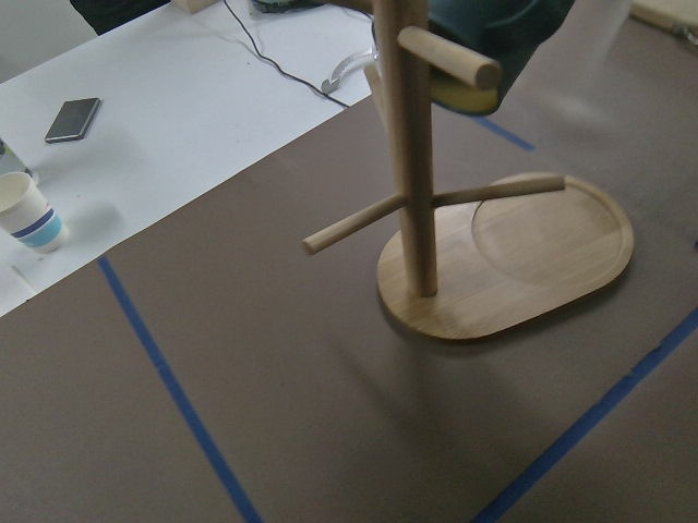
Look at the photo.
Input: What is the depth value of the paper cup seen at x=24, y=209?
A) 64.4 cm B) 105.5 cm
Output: A
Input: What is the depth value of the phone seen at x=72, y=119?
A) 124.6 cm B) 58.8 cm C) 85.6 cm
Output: C
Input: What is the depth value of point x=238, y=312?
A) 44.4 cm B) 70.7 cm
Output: A
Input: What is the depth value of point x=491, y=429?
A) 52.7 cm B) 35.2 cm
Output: B
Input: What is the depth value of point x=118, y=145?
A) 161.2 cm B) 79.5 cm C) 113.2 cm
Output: B
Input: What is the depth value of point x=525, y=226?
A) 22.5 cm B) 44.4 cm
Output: B
